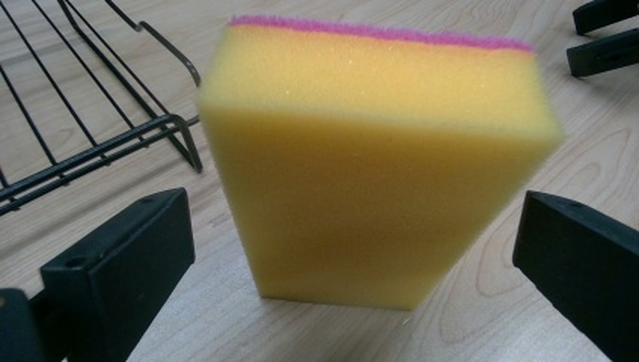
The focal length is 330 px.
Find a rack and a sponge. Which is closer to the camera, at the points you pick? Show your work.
Rack: pixel (91, 128), depth ≈ 20.0 cm
Sponge: pixel (373, 174), depth ≈ 7.0 cm
Comparison: 7.0 < 20.0
Closer to the camera: sponge
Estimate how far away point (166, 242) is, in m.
0.07
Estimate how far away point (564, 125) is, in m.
0.22
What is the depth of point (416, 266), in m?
0.10
